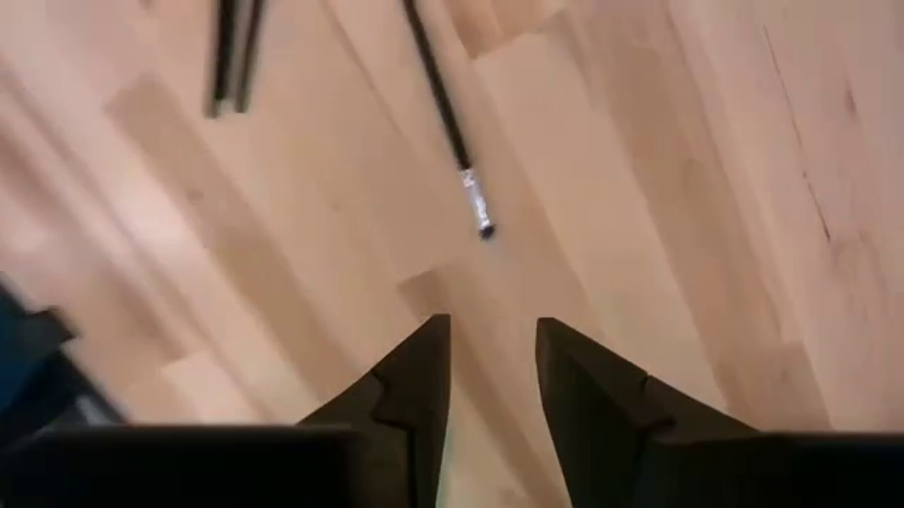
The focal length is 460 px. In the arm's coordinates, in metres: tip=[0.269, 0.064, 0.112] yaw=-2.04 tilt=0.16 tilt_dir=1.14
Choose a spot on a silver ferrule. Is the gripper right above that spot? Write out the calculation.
Silver ferrule: at (469, 178)
Going straight down, the gripper lands at: (513, 204)
Error right in the picture ≈ -0.022 m
Error up in the picture ≈ 0.012 m
Picture right, in the arm's axes = (cos(yaw), sin(yaw)) = (cos(-2.04), sin(-2.04)) = (-0.452, -0.892)
Picture up, in the arm's axes = (-sin(yaw), cos(yaw)) = (0.892, -0.452)
Move = error right × picture right + error up × picture up = -0.022 × (-0.452, -0.892) + 0.012 × (0.892, -0.452) = (0.021, 0.014) m
Goal = tip + move = (0.269, 0.064) + (0.021, 0.014) = (0.290, 0.078) m
Length of the move = √(0.021² + 0.014²) = 0.025 m
Lined up (within 0.02 m)? 0.025 ≥ 0.02, so no
